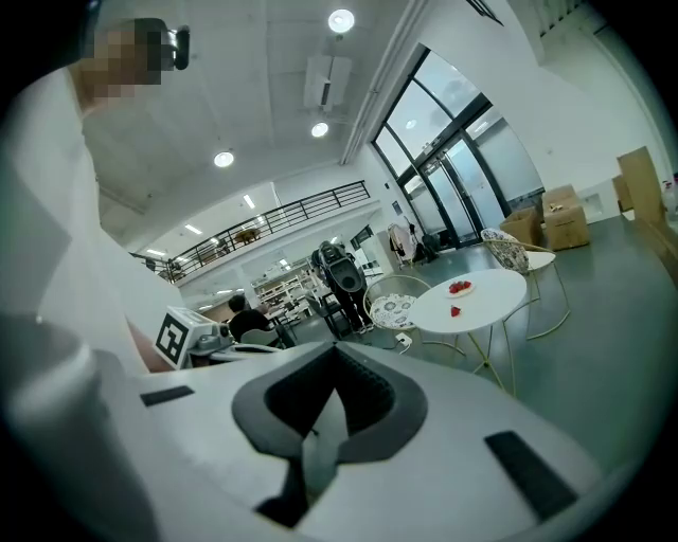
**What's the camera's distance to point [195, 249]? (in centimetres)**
443.3 cm

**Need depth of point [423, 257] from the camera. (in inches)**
178.0 in

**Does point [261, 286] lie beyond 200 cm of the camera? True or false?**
true

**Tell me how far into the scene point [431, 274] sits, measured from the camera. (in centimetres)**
335.5 cm

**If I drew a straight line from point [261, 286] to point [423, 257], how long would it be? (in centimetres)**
511.9 cm

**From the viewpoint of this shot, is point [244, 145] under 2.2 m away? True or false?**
false

